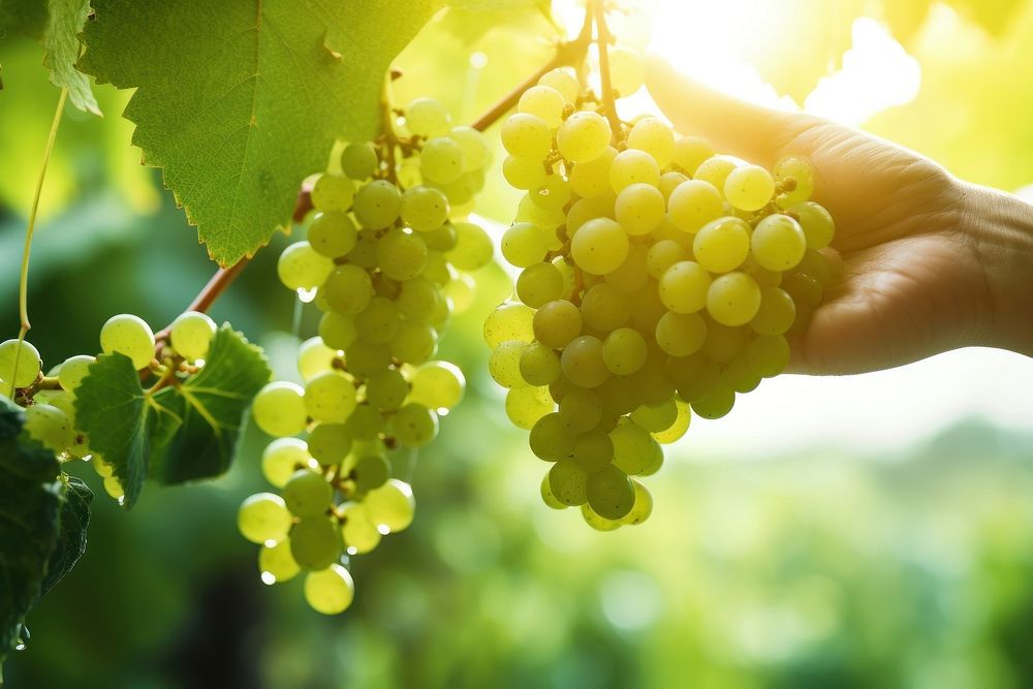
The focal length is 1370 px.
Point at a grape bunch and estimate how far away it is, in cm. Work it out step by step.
Location: (367, 346)
Edges: (309, 602), (433, 102)
Size in the image = √((433 - 309)² + (602 - 102)²) = 515 px
True size ≈ 18.3 cm
Depth = focal length · true size / size in the image = 1370 · 18.3 / 515 = 48.7 cm
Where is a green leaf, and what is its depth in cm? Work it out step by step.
Location: (207, 411)
Edges: (167, 481), (246, 341)
Size in the image = √((246 - 167)² + (481 - 341)²) = 161 px
True size ≈ 5.3 cm
Depth = focal length · true size / size in the image = 1370 · 5.3 / 161 = 45.1 cm
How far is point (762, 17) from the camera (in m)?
0.522
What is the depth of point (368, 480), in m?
0.492
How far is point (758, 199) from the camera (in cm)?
41.3
